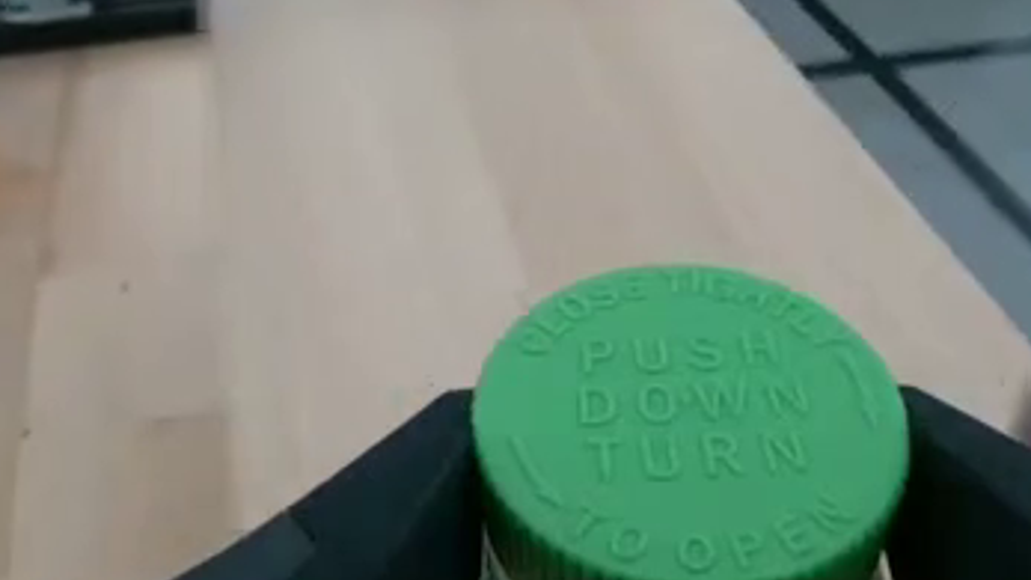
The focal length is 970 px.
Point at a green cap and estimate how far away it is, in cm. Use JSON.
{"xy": [684, 414], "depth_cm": 9.7}
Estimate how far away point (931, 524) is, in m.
0.088
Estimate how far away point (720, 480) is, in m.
0.091
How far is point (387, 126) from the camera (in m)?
0.302
